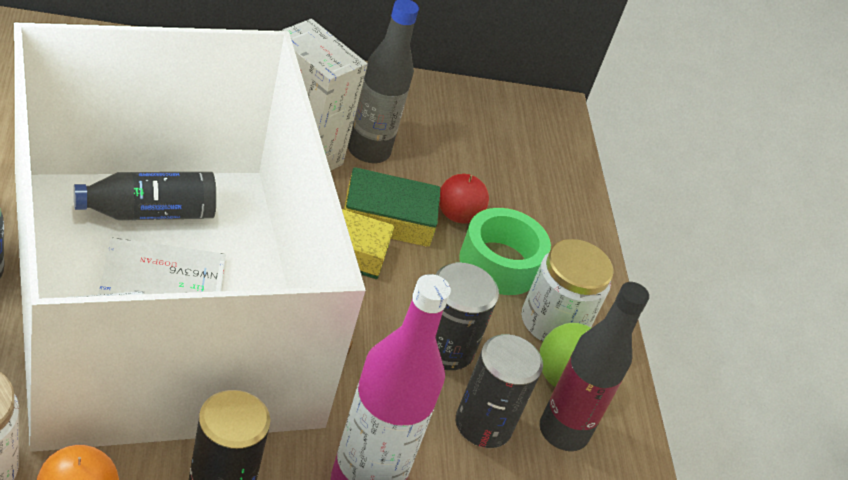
What is the distance between the camera and the sponge @ column 395, row 204? Answer in a sentence.

I'd say 1.52 metres.

Report the depth value at the can @ column 498, row 390. Tell me briefly.

Looks like 1.26 metres.

Estimate the real-world distance between the spot at pixel column 661, row 404 and the bottle @ column 151, row 195. Answer in a sentence.

That's roughly 1.29 metres.

Is the bottle @ column 151, row 195 more distant from the camera than 2 metres? Reply YES or NO.

NO

How far off is the spot at pixel column 604, row 262 from whoever took this picture? Answer in a sentence.

Its depth is about 1.43 metres.

